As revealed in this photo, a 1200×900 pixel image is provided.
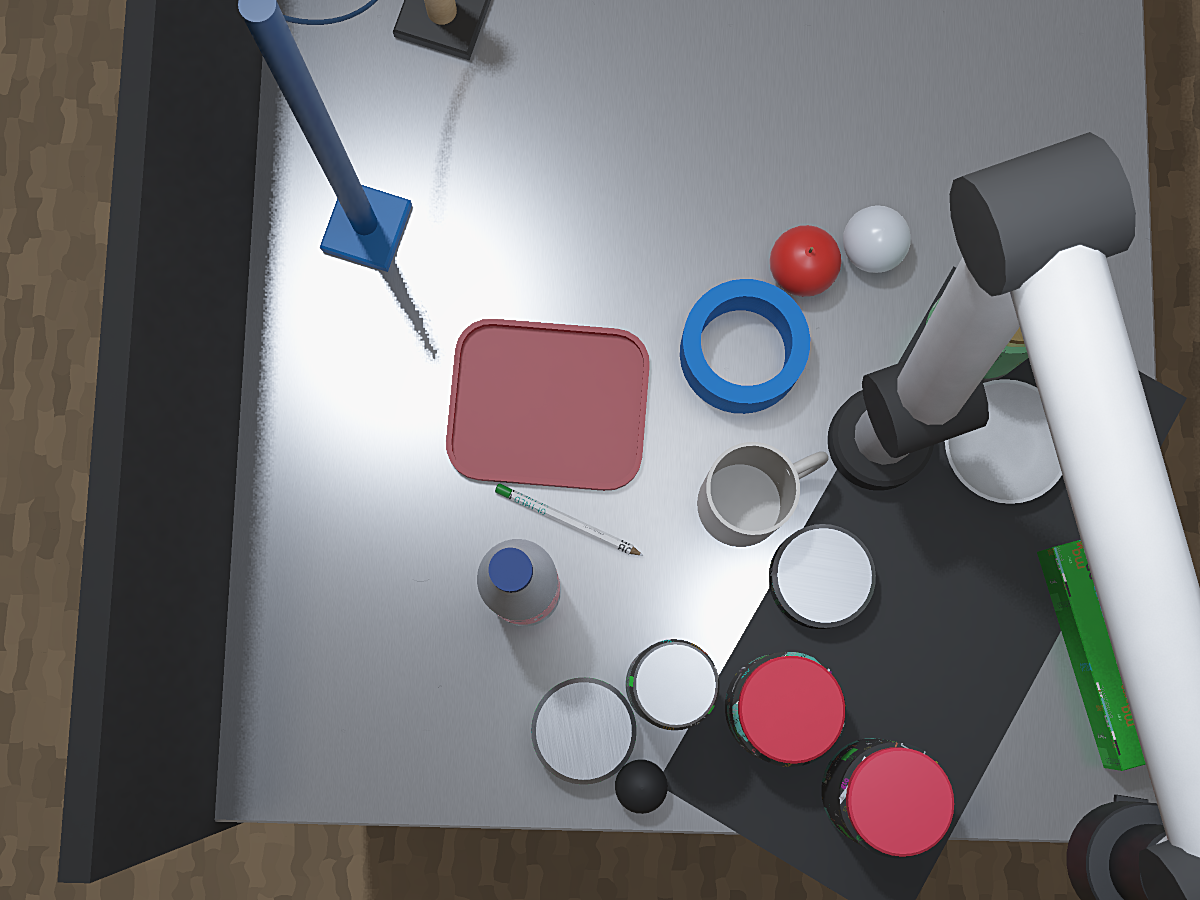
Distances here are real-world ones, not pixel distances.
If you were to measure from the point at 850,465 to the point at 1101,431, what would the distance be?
0.49 m

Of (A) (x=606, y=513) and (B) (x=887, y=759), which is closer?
(B) (x=887, y=759)

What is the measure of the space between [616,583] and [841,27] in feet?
1.75

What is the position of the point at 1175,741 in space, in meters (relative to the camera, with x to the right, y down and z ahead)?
(0.294, 0.149, 0.765)

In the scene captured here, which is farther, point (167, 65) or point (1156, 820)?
point (167, 65)

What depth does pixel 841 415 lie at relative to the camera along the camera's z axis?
124.3 centimetres

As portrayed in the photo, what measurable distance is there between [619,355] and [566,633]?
9.48 inches

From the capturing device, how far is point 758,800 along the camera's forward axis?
1.23 metres

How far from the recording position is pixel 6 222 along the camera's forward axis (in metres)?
2.24

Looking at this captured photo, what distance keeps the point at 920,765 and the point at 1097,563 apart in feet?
1.27

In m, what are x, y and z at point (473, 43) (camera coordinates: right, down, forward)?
(-0.111, -0.358, 1.319)

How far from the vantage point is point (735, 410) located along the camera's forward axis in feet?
4.15

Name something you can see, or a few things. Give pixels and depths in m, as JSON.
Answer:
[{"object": "tray", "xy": [548, 404], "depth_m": 1.276}, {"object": "jar", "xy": [673, 684], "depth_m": 1.092}]

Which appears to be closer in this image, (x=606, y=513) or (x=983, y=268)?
(x=983, y=268)

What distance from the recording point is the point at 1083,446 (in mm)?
758

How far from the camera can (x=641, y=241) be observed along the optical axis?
1302 mm

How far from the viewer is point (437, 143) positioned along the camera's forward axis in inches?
51.76

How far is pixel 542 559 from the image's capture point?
1102 millimetres
